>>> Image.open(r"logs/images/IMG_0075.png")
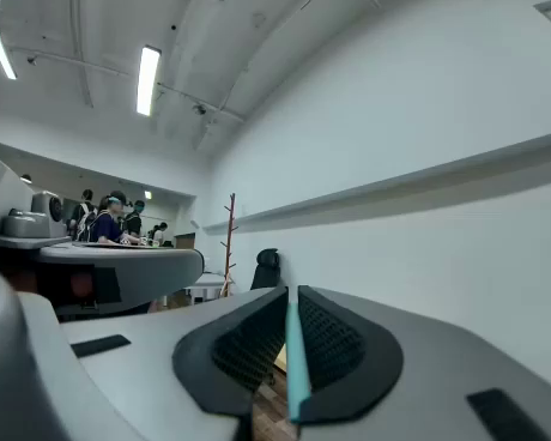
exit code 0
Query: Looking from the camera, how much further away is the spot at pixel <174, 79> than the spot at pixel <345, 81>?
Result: Estimated 92.8 cm.
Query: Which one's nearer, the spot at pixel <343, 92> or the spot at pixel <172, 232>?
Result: The spot at pixel <343, 92> is in front.
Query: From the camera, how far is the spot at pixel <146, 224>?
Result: 637.2 cm from the camera.
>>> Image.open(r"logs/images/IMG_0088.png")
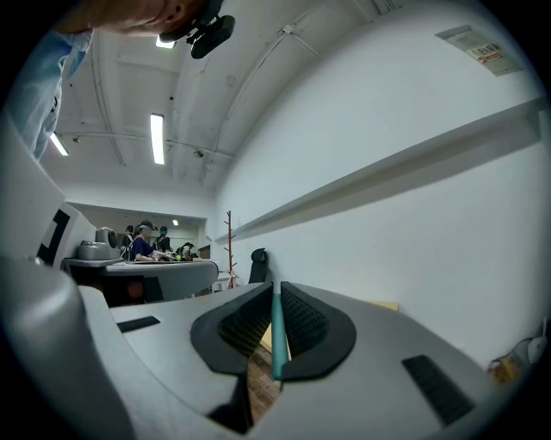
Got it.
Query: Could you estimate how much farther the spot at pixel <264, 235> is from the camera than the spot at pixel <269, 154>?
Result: It's 21.4 cm deeper.
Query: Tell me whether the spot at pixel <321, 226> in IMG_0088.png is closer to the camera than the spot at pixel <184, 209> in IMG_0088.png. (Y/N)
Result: Y
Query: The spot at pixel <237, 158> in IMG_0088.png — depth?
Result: Looks like 233.0 cm.
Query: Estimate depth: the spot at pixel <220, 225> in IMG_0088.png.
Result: The spot at pixel <220, 225> in IMG_0088.png sits about 278.6 cm away.
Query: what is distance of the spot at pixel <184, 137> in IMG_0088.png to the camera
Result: 202.6 cm, roughly.
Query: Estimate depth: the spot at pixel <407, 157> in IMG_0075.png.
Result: Depth: 68.9 cm.
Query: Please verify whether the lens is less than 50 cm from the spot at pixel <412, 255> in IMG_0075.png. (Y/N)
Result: N
